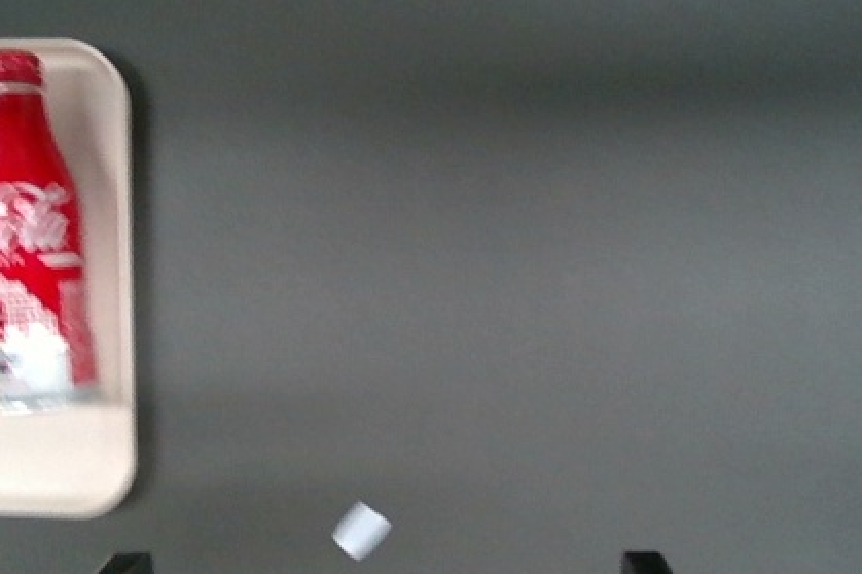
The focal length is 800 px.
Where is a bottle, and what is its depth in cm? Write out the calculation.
Location: (29, 210)
Endpoints: (10, 49), (45, 410)
Apparent span = sqrt((45 - 10)**2 + (410 - 49)**2) = 363 px
Physical span ~ 19.1 cm
Distance from the camera = focal length * physical span / apparent span = 800 * 19.1 / 363 = 42.1 cm
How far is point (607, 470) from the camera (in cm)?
44.9
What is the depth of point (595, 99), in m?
0.436
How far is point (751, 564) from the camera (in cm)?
44.9
